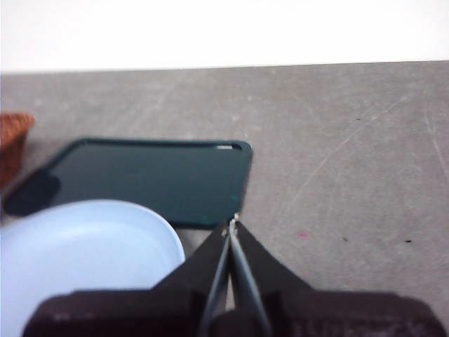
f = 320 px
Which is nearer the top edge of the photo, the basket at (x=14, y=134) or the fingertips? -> the basket at (x=14, y=134)
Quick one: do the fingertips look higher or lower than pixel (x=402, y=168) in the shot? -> lower
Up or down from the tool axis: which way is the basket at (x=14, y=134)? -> down
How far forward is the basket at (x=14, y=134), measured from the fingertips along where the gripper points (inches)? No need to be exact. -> 10 in
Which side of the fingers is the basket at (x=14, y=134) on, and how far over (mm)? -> left 256 mm
